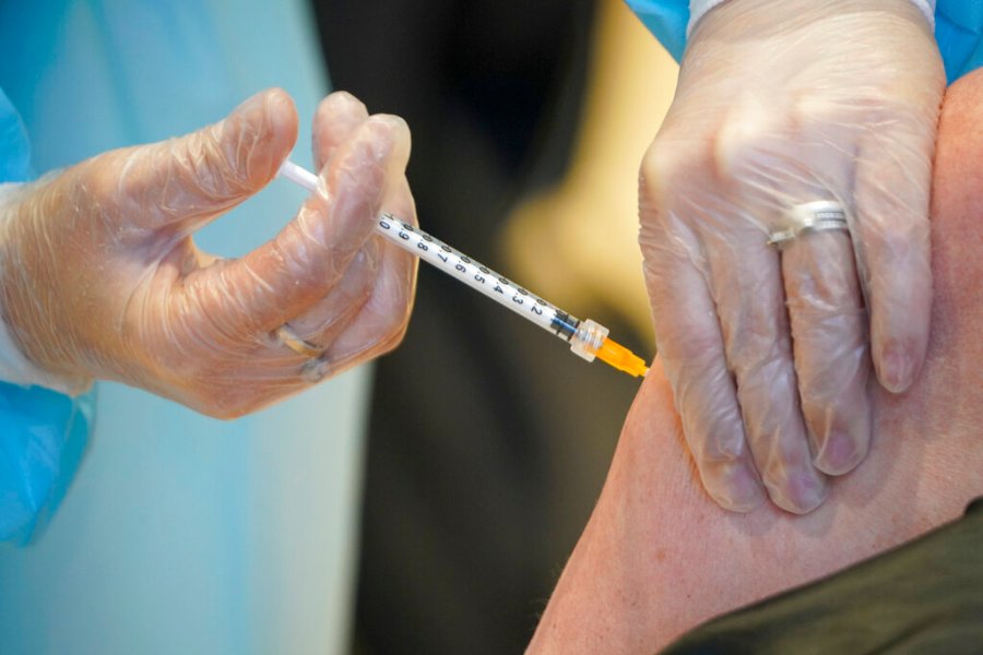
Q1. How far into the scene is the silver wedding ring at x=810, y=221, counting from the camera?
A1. Approximately 13.7 inches

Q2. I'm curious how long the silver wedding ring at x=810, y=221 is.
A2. Approximately 0.8 inches

